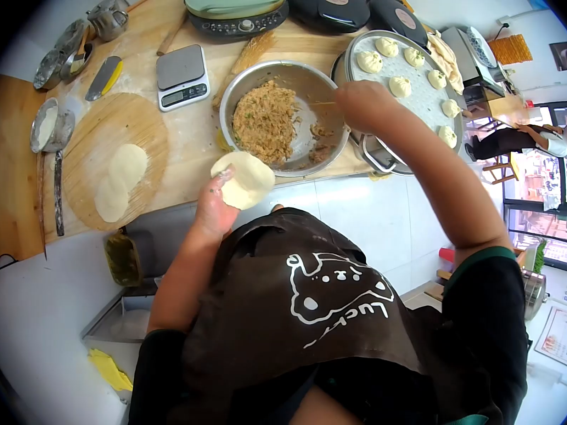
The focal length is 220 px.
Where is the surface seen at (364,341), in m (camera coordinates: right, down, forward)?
(0.058, 0.094, 0.130)

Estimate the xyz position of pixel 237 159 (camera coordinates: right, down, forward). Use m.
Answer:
(-0.083, -0.096, 0.376)

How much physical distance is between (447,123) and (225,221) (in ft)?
2.374

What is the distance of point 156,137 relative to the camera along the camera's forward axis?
0.429 meters

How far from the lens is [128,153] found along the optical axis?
1.370ft

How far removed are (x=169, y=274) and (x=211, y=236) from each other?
100 millimetres

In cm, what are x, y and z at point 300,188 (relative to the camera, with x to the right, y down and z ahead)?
(10.6, -15.2, 137.0)

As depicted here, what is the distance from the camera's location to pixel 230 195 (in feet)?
1.301

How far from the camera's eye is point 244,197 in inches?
16.12

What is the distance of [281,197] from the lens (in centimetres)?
135.7

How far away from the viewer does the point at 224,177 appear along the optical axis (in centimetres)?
36.4

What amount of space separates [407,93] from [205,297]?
24.07 inches

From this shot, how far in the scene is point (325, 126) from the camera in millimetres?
491

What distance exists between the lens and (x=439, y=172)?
0.687 ft

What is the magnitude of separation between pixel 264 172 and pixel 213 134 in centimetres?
19.8

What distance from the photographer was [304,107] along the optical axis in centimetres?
50.4

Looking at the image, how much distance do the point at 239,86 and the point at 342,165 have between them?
0.314 metres
